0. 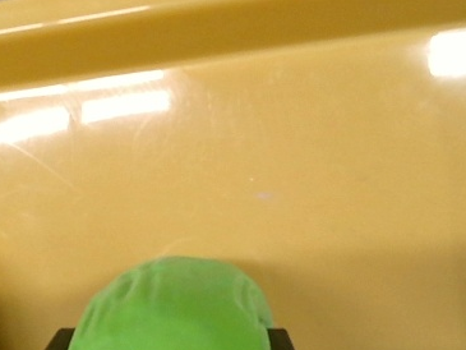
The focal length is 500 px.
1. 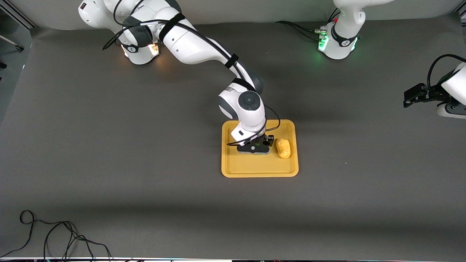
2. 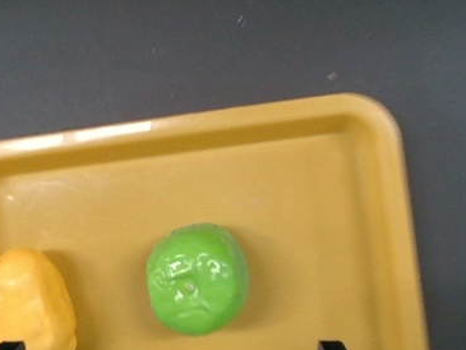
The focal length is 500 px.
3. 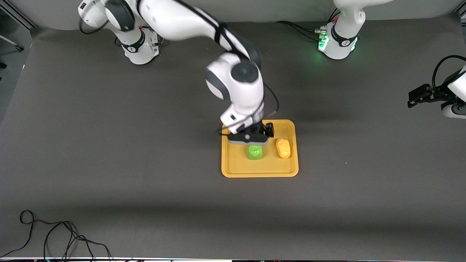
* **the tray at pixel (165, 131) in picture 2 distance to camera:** 353 mm
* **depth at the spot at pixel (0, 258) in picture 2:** 338 mm
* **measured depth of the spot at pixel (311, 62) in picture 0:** 183 mm
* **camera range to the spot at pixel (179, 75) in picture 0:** 186 mm
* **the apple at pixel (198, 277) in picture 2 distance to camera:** 303 mm
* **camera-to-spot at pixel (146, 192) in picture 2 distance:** 375 mm
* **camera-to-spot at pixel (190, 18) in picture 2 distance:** 379 mm
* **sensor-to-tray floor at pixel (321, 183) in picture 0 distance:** 182 mm
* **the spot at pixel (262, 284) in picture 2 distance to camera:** 370 mm
